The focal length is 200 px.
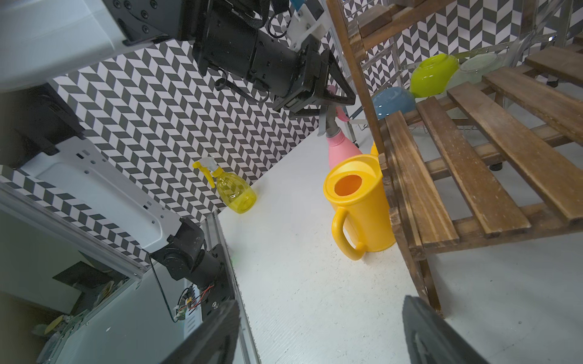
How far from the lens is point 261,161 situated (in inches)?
30.11

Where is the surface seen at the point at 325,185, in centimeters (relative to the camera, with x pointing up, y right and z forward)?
(0.6, 3.3, 30.0)

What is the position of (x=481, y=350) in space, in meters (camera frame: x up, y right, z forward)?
(-0.146, 0.173, 0.198)

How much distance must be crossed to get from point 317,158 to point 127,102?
0.521m

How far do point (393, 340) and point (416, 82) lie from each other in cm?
47.9

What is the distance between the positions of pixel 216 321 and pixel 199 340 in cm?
1.0

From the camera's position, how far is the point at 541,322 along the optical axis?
19.2 centimetres

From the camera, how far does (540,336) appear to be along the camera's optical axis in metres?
0.186

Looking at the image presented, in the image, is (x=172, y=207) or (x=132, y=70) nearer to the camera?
(x=132, y=70)

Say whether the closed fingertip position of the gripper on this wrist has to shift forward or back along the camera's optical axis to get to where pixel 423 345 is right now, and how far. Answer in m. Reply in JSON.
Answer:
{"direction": "back", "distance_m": 0.035}

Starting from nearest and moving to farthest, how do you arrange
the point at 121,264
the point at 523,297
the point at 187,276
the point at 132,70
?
the point at 523,297 < the point at 187,276 < the point at 132,70 < the point at 121,264

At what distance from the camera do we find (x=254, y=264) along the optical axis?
0.427m

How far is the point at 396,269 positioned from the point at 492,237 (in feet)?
0.561

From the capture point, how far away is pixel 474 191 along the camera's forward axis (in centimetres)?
15.4

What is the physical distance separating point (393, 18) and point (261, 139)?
0.621 metres

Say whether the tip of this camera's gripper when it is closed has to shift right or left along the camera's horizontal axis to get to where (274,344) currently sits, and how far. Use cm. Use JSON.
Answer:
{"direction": "left", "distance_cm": 4.5}

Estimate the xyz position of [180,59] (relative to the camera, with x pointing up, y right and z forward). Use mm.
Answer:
(331, -335, 553)

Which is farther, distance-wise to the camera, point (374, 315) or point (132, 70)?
point (132, 70)

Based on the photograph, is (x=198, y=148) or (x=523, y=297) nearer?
(x=523, y=297)

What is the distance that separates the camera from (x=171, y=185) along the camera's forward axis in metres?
0.642

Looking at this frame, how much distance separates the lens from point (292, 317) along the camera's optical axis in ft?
1.025

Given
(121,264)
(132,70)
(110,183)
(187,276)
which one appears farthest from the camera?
(121,264)

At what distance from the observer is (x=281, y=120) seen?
75.5cm

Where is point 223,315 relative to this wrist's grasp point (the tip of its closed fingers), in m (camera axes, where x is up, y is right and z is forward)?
(0.000, -0.036, -0.007)

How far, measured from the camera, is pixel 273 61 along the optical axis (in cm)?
26.0

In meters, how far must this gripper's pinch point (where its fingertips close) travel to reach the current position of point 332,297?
0.235

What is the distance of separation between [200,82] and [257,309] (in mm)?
585
